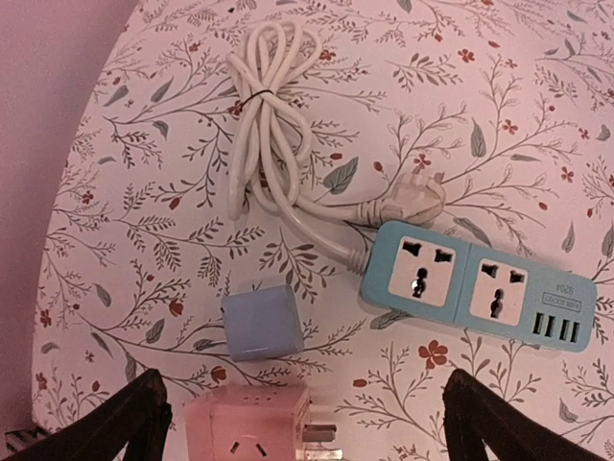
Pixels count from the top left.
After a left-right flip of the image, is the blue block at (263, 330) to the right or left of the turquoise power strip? right
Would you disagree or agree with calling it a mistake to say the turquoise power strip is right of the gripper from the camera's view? disagree
